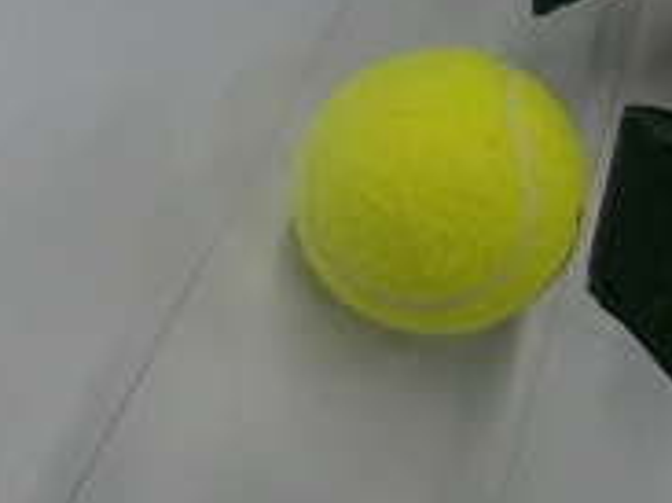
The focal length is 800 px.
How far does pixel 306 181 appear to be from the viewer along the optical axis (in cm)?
18.1

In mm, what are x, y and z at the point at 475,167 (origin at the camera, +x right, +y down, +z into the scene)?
(27, -17, 162)

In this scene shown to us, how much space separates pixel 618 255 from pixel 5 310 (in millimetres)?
136

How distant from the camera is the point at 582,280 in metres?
0.24

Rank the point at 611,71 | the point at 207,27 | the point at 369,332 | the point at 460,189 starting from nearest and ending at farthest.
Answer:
the point at 460,189 → the point at 369,332 → the point at 207,27 → the point at 611,71

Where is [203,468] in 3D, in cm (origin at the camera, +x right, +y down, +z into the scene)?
(-3.0, 4.9, 18.1)

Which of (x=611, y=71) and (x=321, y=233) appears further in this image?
(x=611, y=71)

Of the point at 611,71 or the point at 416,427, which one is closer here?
the point at 416,427

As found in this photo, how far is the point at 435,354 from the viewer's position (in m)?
0.21

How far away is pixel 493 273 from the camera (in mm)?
169

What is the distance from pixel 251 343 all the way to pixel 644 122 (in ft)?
0.39

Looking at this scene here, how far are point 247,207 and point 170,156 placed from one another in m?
0.03

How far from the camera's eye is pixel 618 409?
0.23m

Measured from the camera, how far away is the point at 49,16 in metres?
0.22

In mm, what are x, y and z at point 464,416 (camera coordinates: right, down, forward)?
(32, 42, 210)

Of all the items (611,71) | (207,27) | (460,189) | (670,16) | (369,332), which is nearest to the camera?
(460,189)

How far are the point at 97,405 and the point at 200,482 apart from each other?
2.9 centimetres

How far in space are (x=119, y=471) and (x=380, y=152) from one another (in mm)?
90

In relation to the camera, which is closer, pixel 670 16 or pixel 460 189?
pixel 460 189

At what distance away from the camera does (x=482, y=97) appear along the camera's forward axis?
0.17 metres

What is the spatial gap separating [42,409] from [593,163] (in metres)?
0.18

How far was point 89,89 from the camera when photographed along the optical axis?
0.21 m

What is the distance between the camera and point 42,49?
0.696 feet
